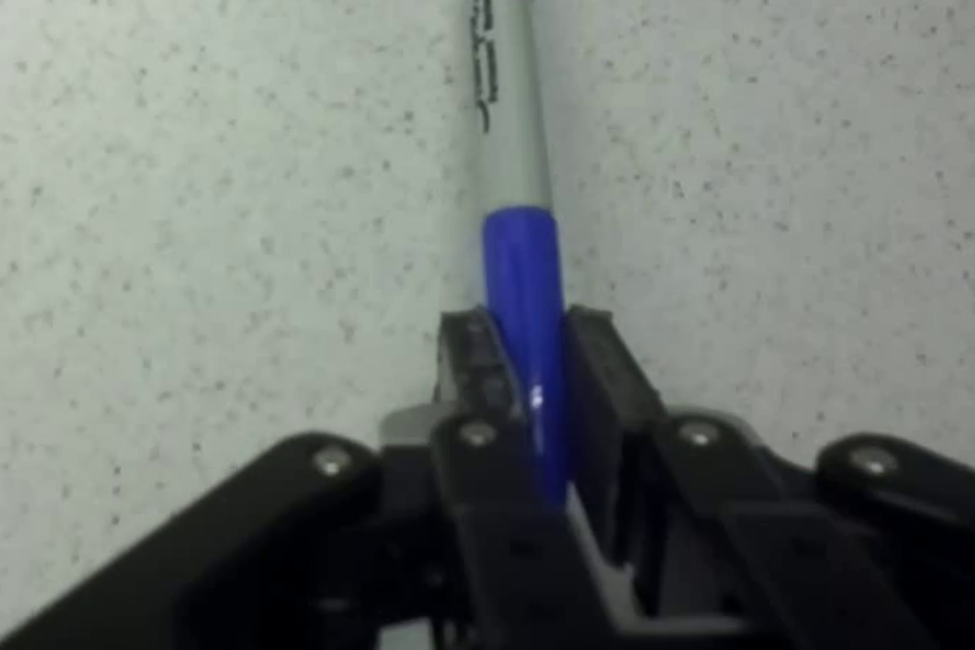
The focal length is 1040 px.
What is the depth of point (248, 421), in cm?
19.4
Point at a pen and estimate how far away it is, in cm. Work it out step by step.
Position in the image: (520, 241)
Endpoints: (478, 171), (547, 164)
Size in pixels = √((547 - 478)² + (171 - 164)²) = 69 px
Real size ≈ 1.2 cm
Distance from the camera = focal length × real size / size in pixels = 1040 × 1.2 / 69 = 18.1 cm
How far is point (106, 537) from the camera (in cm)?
18.8
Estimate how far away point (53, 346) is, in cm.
19.0
